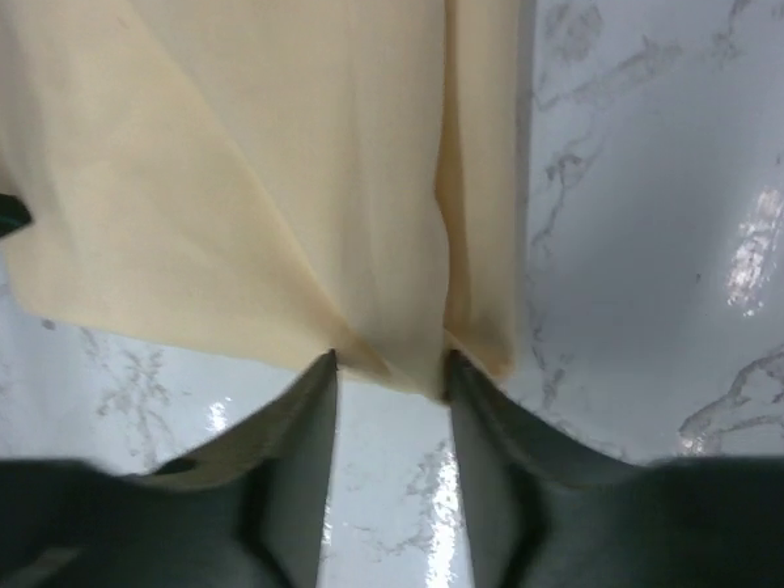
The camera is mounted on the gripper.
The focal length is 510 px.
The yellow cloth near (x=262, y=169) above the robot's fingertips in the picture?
yes
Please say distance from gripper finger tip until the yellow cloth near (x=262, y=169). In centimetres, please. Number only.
7.5
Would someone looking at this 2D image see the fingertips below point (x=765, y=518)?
no
